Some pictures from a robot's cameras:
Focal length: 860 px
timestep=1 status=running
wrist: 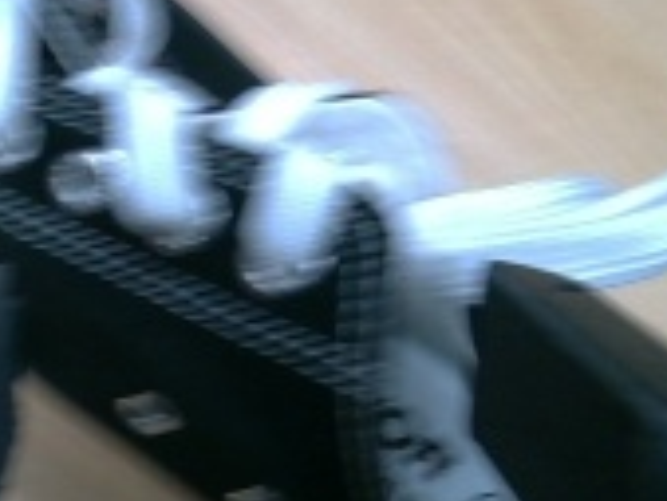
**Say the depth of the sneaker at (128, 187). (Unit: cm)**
About 13.1 cm

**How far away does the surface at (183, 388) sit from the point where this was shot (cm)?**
About 12.9 cm

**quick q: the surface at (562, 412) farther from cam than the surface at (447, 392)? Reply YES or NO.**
NO

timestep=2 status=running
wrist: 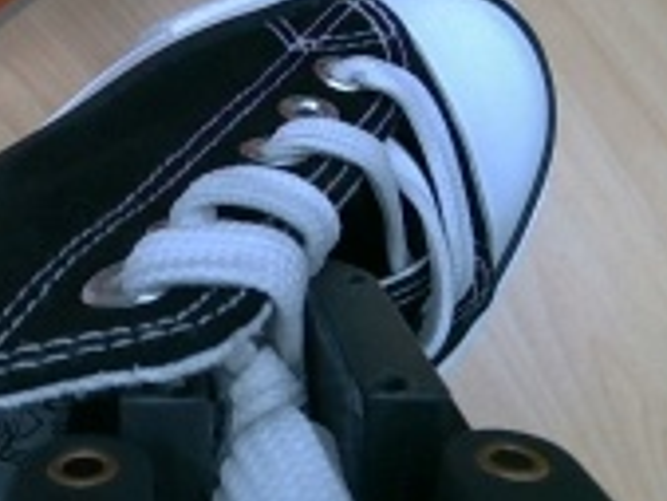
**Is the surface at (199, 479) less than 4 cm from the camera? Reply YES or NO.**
NO

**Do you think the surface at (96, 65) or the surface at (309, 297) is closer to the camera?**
The surface at (309, 297)

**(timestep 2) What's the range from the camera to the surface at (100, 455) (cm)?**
About 7.1 cm

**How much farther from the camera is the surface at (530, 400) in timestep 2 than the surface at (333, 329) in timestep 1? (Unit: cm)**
17.2 cm

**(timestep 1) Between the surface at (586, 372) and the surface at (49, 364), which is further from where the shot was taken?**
The surface at (49, 364)

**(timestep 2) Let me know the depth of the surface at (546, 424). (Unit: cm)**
About 29.8 cm

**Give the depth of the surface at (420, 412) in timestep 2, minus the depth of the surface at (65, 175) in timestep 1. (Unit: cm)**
-5.1 cm

